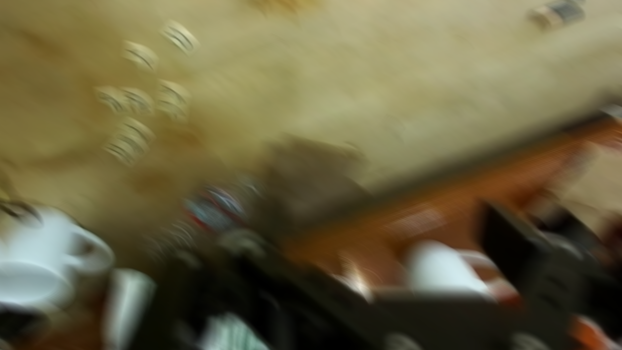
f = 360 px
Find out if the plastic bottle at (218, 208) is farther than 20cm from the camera Yes.
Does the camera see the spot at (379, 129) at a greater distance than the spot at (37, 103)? Yes.
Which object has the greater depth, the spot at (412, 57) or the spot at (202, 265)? The spot at (412, 57).
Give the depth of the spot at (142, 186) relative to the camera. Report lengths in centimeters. Around 47.9cm.
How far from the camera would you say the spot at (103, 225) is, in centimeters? Around 50.6cm.
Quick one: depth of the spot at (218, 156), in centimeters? Around 48.0cm.
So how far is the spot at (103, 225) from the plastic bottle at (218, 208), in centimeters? Around 17.3cm.
